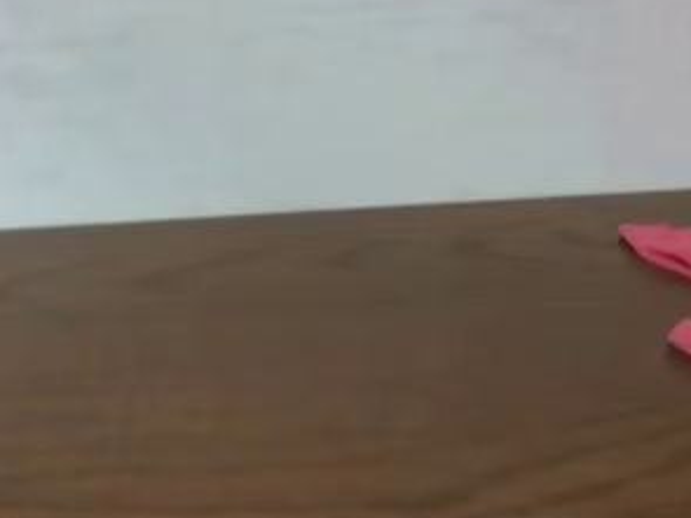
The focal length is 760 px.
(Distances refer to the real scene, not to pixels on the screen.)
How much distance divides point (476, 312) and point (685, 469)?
0.162 metres

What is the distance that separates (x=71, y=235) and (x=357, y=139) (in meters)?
0.231

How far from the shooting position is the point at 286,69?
55.8 cm

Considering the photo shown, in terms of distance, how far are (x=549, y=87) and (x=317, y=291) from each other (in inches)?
9.21

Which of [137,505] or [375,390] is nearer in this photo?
[137,505]

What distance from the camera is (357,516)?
31.8 cm

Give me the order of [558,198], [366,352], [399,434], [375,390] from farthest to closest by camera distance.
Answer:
[558,198], [366,352], [375,390], [399,434]

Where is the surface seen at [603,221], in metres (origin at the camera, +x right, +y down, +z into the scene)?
(0.196, -0.028, 0.568)

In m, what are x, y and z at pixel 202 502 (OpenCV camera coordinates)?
(-0.063, 0.108, 0.333)

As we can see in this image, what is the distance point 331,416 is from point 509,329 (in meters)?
0.126

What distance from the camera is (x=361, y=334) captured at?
0.448 metres

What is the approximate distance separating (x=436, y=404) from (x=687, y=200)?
1.074 ft

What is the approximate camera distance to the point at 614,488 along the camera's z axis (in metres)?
0.323

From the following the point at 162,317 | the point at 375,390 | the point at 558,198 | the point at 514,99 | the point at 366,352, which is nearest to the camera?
the point at 375,390

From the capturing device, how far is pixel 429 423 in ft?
1.217

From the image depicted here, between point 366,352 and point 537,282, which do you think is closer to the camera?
point 366,352

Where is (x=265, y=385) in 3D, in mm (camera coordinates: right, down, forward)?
(-42, 68, 408)

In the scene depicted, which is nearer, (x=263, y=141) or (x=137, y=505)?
(x=137, y=505)

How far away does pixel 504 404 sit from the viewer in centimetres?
38.1

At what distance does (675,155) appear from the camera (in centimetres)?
58.7

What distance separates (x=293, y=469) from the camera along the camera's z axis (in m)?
0.348

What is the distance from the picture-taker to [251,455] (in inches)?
14.09

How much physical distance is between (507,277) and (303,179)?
18.6 centimetres
